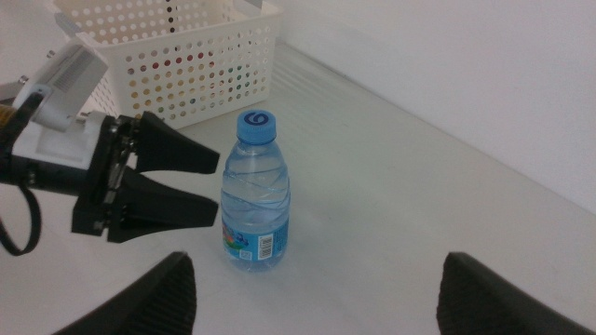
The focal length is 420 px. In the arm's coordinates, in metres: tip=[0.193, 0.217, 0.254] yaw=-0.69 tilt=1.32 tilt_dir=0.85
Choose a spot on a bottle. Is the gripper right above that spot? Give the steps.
Bottle: pixel (256, 194)
Going straight down, the gripper lands: below the picture
Error right in the picture: about -0.030 m
Error up in the picture: about 0.195 m
Picture right, in the arm's axes = (cos(yaw), sin(yaw)) = (cos(-0.69), sin(-0.69)) = (0.771, -0.637)
Picture up, in the arm's axes = (-sin(yaw), cos(yaw)) = (0.637, 0.771)
Move = error right * picture right + error up * picture up = -0.030 * (0.771, -0.637) + 0.195 * (0.637, 0.771) = (0.101, 0.169) m
New position = tip + move = (0.193, 0.217) + (0.101, 0.169) = (0.294, 0.386) m
Length of the move = sqrt(0.101^2 + 0.169^2) = 0.197 m
Lined up (within 0.02 m)? 0.197 >= 0.02, so no
